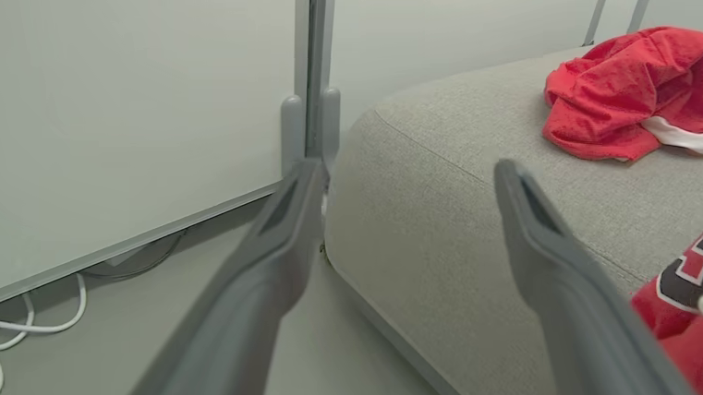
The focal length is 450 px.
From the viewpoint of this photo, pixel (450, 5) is 0.86 meters away.
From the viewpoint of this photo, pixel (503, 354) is 0.40 meters away.
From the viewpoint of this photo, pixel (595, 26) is 1.25 meters away.
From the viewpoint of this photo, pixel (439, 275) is 0.44 meters away.
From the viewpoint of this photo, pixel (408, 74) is 0.89 meters away.
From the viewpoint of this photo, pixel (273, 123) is 0.75 meters away.
